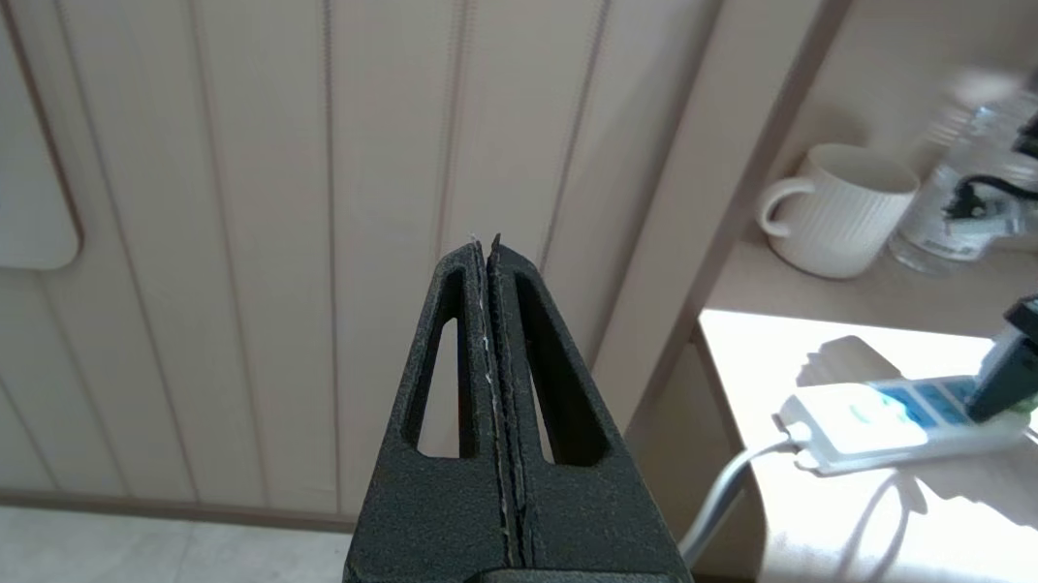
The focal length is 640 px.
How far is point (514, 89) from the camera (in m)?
0.582
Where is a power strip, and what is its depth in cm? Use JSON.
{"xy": [881, 423], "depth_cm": 40.2}
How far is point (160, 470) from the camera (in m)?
1.000
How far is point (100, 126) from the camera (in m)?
0.625
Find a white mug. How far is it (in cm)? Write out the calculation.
Location: (838, 205)
Edge pixels: (793, 266), (867, 149)
Size in pixels = √((867 − 793)² + (266 − 149)²) = 138 px
Physical size ≈ 12.3 cm
Depth = focal length × physical size / size in pixels = 640 × 12.3 / 138 = 57.0 cm
